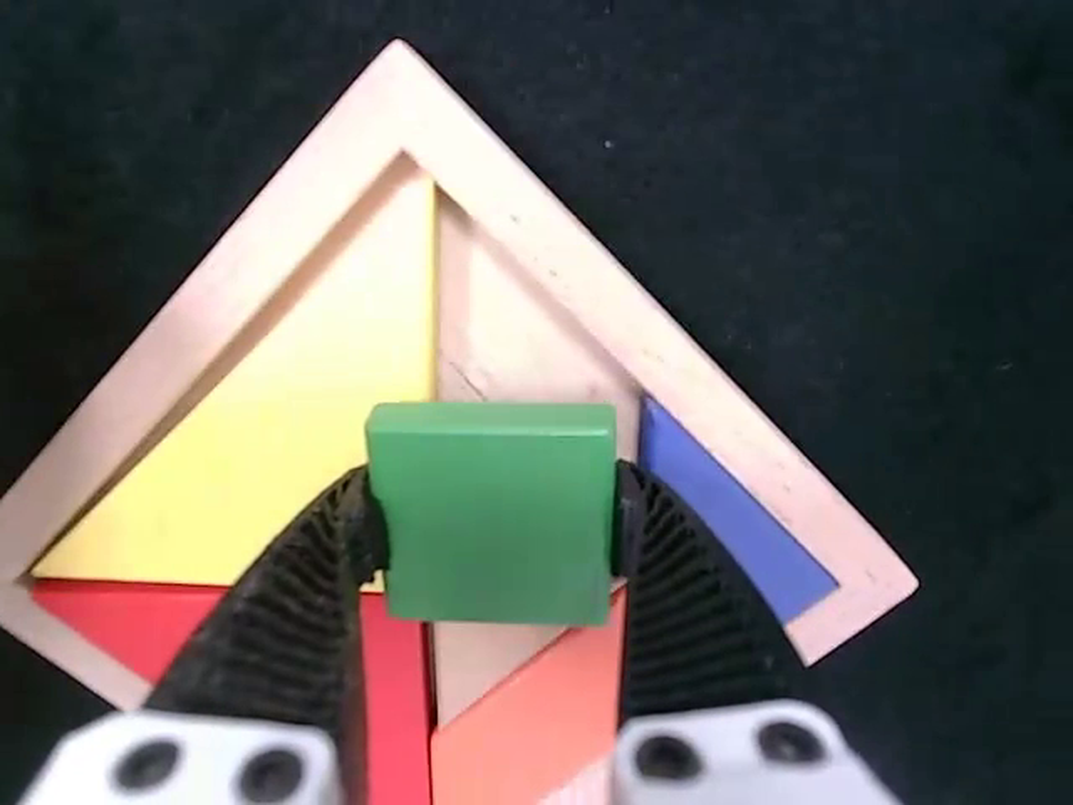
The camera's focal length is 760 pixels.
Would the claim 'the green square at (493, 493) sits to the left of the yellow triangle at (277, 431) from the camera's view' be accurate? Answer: no
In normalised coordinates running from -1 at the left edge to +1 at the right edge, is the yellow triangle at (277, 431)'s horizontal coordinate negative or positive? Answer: negative
